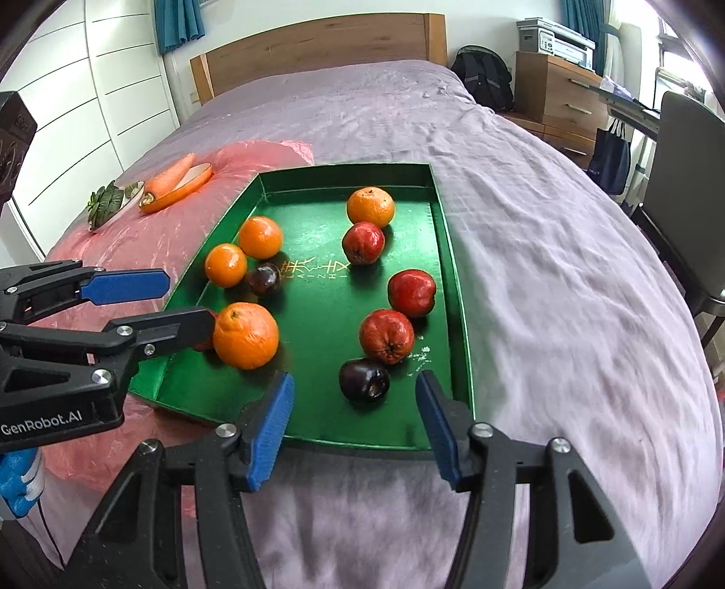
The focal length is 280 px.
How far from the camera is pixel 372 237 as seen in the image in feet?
0.69

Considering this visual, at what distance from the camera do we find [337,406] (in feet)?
0.52

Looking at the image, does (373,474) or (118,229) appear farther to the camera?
(118,229)

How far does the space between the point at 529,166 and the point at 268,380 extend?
1.481 feet

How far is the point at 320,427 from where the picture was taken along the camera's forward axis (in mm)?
151

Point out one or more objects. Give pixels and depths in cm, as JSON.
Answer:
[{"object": "dark plum", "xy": [364, 379], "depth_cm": 14.5}, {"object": "bed", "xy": [567, 272], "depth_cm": 18.8}]

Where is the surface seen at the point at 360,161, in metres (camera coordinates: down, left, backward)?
(-0.211, -0.011, -0.377)

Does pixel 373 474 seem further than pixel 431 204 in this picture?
No

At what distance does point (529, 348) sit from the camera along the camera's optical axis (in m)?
0.16

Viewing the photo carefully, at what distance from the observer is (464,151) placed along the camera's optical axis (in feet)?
1.26

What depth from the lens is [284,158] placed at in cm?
37.8

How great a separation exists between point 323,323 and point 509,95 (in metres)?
1.67

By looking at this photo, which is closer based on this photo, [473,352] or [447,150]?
[473,352]

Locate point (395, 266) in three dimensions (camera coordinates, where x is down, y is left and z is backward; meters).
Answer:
(-0.031, -0.035, -0.227)

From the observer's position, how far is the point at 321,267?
236mm

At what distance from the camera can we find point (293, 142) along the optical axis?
1.275 ft

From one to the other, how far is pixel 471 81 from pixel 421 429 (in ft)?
5.26

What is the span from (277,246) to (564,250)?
26.7 centimetres
